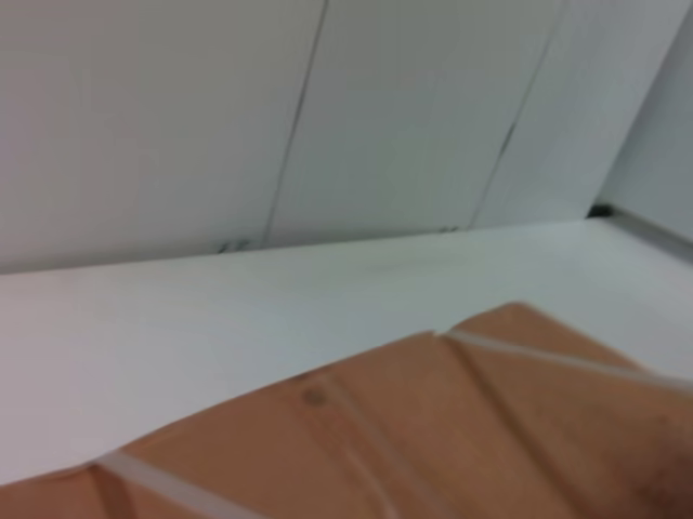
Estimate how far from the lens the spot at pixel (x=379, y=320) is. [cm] Approx. 58.5 centimetres
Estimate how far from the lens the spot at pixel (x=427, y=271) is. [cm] Approx. 71.1 centimetres
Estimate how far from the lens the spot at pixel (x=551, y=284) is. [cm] Approx. 77.1 centimetres
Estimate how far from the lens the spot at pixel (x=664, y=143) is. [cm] Approx. 105.6 centimetres
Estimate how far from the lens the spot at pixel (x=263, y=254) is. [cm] Approx. 63.4 centimetres
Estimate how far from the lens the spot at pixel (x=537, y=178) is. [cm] Approx. 91.2 centimetres
